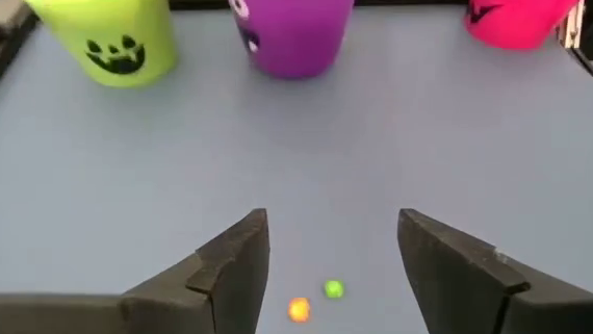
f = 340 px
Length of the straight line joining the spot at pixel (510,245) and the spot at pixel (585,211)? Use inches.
3.4 in
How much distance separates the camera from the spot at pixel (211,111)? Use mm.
378 mm
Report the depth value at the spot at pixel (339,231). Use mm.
292 mm
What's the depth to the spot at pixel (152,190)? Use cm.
31.9 cm
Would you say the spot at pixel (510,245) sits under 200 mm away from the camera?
No
